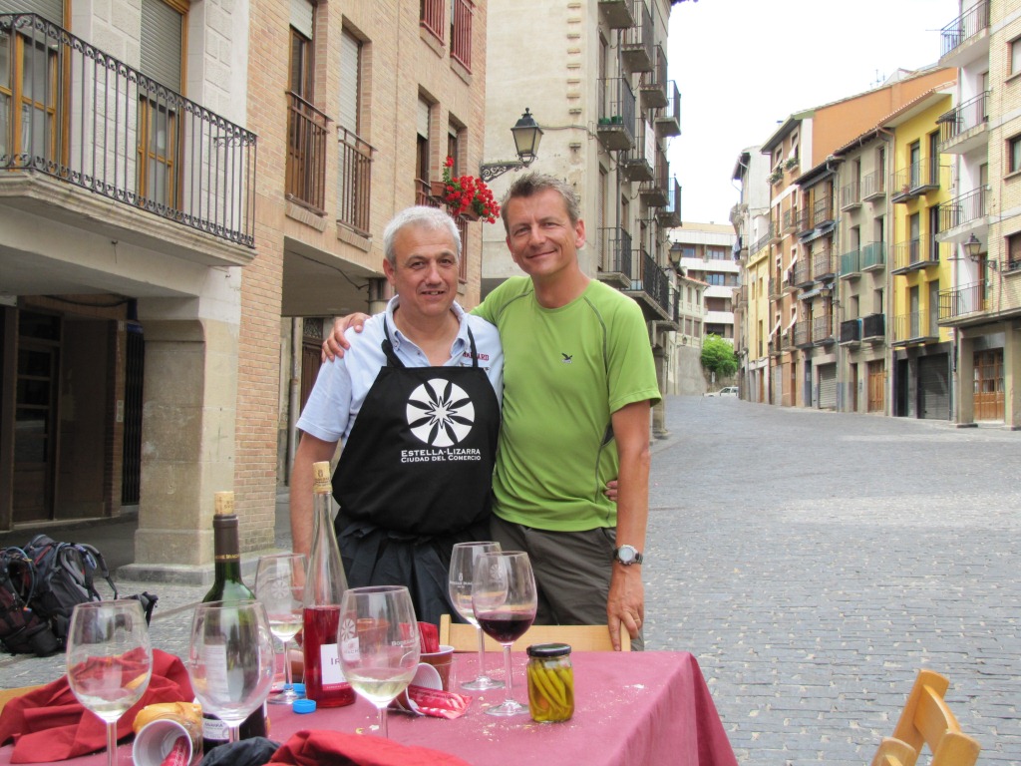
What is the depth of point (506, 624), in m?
2.201
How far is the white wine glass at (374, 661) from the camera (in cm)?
178.4
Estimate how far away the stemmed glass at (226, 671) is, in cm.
167.1
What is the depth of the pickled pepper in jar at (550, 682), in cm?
206.8
